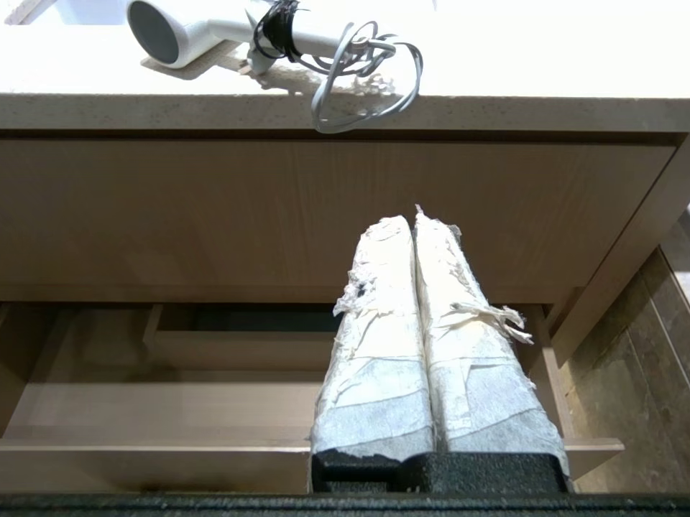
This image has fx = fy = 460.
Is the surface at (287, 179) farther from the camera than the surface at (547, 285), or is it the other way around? The surface at (547, 285).
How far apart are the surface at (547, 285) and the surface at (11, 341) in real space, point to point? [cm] 91.1 centimetres.
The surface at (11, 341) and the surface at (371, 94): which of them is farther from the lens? The surface at (11, 341).
